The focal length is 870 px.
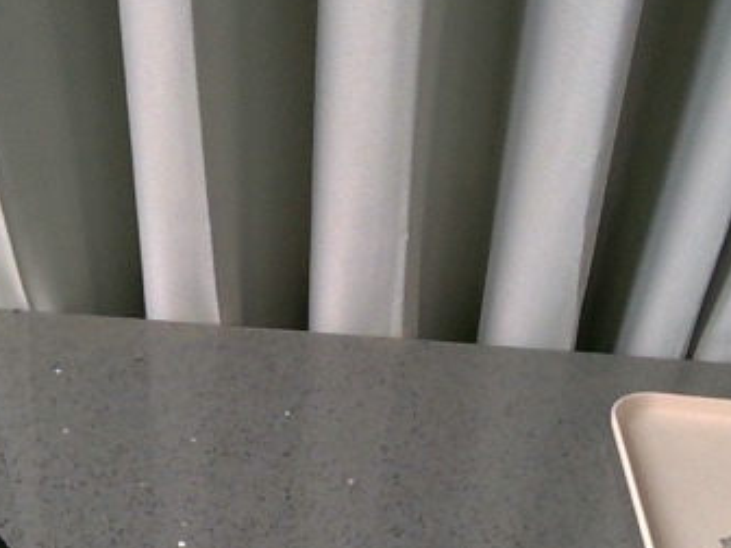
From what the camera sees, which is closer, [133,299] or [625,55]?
[625,55]

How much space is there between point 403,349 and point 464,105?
17.7 cm

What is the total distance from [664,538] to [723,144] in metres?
0.256

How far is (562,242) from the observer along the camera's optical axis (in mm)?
631

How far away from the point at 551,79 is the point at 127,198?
33.0cm

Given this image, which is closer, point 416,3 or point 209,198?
point 416,3

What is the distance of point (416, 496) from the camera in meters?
0.489

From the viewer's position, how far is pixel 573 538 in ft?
1.531

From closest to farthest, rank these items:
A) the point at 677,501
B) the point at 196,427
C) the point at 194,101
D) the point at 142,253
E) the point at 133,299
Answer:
the point at 677,501, the point at 196,427, the point at 194,101, the point at 142,253, the point at 133,299

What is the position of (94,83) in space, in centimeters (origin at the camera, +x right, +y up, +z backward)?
(-19.6, 13.7, -63.3)

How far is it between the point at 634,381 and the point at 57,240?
439 mm

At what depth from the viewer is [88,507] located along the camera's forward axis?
459mm

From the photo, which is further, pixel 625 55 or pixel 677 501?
pixel 625 55

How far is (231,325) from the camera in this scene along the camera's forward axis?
0.675 meters

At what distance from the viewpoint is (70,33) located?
606 millimetres

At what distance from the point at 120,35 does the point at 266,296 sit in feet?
0.734

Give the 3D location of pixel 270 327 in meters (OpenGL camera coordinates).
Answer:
(-0.077, -0.044, -0.703)

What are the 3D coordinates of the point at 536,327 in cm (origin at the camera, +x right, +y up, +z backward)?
(12.7, -4.1, -66.6)

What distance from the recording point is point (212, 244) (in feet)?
2.074

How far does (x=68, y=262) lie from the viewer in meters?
0.672

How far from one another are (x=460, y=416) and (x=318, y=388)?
0.098m

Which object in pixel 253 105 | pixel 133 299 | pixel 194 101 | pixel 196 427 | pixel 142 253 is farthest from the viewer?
pixel 133 299

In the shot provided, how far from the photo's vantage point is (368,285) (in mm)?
651
